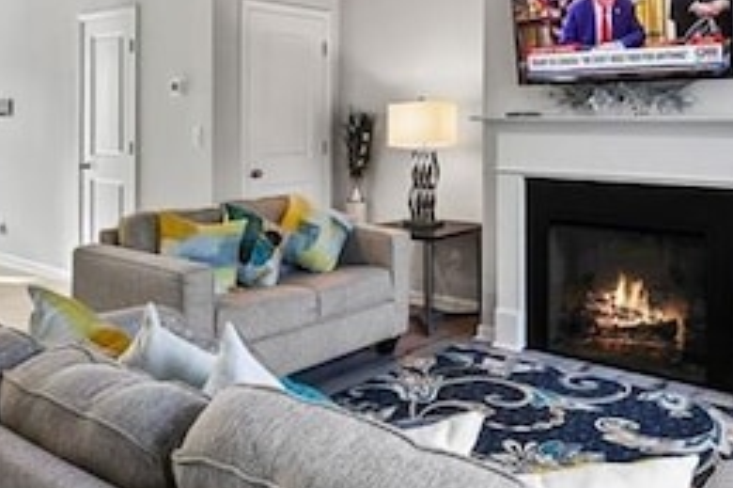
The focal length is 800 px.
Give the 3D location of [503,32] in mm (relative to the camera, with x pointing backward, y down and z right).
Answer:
(-4460, -1233, 802)

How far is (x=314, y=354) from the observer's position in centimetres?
397

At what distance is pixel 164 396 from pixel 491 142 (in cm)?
346

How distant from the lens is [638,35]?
12.5 ft

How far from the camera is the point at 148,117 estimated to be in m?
5.79

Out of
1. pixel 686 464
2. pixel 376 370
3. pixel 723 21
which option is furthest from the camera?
pixel 376 370

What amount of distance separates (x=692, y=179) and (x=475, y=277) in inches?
74.7

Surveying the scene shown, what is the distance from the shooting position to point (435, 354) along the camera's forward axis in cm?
451

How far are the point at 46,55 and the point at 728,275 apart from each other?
18.0ft

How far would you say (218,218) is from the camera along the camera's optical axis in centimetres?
417

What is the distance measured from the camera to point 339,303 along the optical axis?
13.4ft

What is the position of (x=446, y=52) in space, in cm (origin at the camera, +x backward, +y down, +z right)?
(-530, -132, 56)

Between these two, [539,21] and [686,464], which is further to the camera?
[539,21]

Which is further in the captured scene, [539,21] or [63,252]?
[63,252]

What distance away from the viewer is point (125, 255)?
12.5 feet

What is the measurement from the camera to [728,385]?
3779 mm

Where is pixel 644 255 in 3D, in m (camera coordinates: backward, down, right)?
(-4.13, 0.05, 1.47)

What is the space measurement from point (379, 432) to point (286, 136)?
15.2 ft

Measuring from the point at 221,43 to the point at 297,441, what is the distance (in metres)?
4.41

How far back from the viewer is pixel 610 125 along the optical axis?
3.99 metres

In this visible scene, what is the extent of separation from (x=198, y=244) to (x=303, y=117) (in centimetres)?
213

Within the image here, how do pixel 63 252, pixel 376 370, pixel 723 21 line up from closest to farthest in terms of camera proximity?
1. pixel 723 21
2. pixel 376 370
3. pixel 63 252
